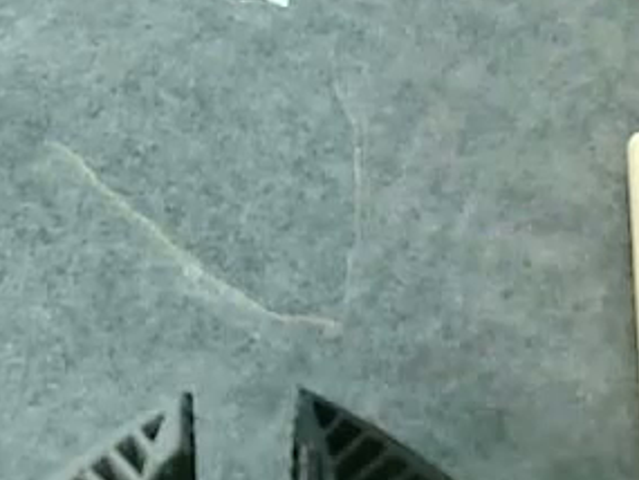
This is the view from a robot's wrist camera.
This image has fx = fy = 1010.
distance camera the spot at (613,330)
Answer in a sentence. In camera coordinates, the spot at (613,330) has a depth of 0.160 meters.
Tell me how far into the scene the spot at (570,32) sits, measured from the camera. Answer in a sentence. Relative to the camera, the spot at (570,32) sits at a depth of 0.175 meters.
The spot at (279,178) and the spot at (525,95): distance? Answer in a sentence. A straight line from the spot at (279,178) to the spot at (525,95) would be 0.044 meters long.
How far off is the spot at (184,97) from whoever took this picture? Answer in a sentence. The spot at (184,97) has a depth from the camera of 0.172 meters.
